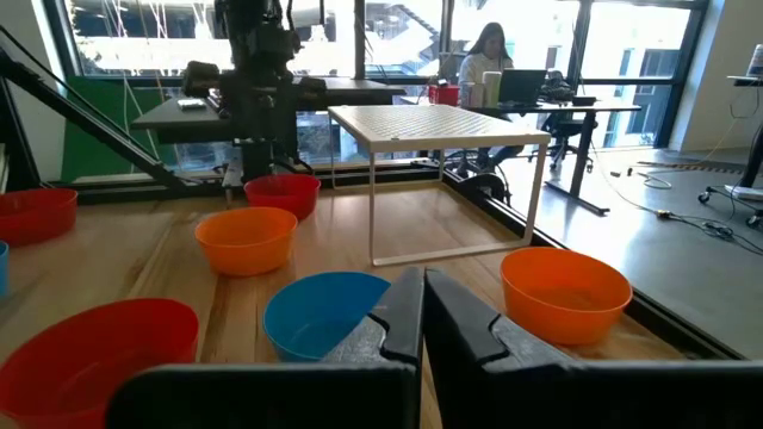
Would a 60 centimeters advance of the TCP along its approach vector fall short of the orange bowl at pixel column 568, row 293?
No.
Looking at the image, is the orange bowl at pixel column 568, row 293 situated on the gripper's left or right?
Right.
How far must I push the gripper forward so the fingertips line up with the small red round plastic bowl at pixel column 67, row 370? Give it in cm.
14.4 centimeters.
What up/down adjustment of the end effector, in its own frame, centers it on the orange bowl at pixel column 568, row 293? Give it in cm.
16.5 centimeters down.
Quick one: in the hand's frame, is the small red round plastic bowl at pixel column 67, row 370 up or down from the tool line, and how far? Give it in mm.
158 millimeters down.
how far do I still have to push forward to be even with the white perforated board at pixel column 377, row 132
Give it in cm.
37.2 centimeters.
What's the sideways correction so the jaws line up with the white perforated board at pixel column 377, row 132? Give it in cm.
2.6 centimeters to the left.
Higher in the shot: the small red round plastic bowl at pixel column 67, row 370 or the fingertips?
The fingertips.
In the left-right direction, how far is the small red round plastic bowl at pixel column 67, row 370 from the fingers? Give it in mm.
257 millimeters to the left.
